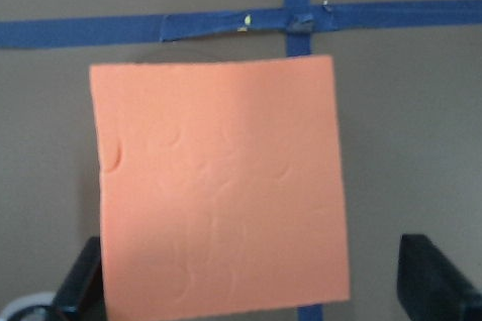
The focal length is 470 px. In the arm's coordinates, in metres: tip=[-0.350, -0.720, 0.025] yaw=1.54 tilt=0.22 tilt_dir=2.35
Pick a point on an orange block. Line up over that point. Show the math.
Orange block: at (223, 212)
Going straight down, the gripper lands at: (255, 249)
Offset right in the image ≈ -0.016 m
Offset up in the image ≈ 0.022 m
Image right, in the arm's axes = (cos(yaw), sin(yaw)) = (cos(1.54), sin(1.54)) = (0.031, 1.000)
Image up, in the arm's axes = (-sin(yaw), cos(yaw)) = (-1.000, 0.031)
Move = offset right × image right + offset up × image up = -0.016 × (0.031, 1.000) + 0.022 × (-1.000, 0.031) = (-0.022, -0.015) m
Target = tip + move = (-0.350, -0.720) + (-0.022, -0.015) = (-0.372, -0.735) m
Distance to move = √((-0.022)² + (-0.015)²) = 0.027 m
Lined up already (within 0.02 m)? 0.027 ≥ 0.02, so no
